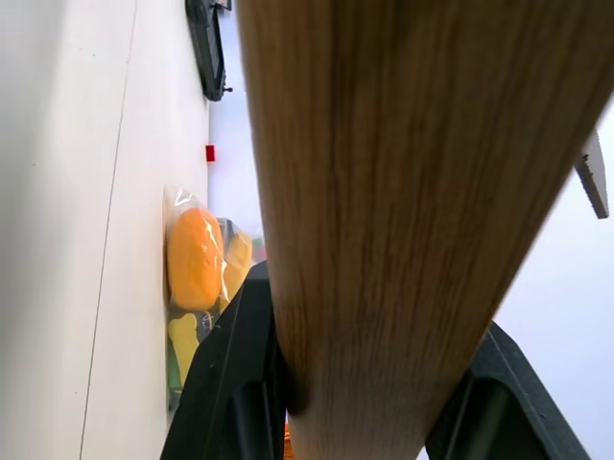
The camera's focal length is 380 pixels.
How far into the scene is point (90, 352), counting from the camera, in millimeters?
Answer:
Approximately 211 mm.
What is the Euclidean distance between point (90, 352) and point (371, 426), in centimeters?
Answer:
Approximately 19.7 cm.
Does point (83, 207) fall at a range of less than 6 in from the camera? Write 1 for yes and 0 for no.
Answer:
0
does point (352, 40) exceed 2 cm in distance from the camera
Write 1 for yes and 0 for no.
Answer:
1
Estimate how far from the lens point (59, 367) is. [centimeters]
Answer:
Approximately 18.2 cm.
